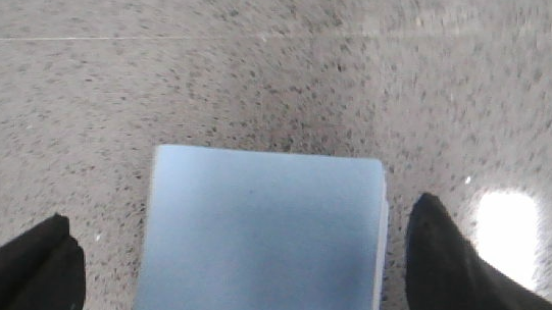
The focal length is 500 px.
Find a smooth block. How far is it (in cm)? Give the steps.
Position in the image: (258, 300)
Edge pixels: (142, 264), (378, 290)
Span in the image = sqrt((378 - 142)^2 + (290 - 264)^2) = 237 px
Physical span: about 5.7 cm
Distance from the camera = focal length * physical span / span in the image = 500 * 5.7 / 237 = 12.0 cm
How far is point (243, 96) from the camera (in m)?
0.254
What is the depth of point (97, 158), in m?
0.270
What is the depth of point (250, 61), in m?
0.255
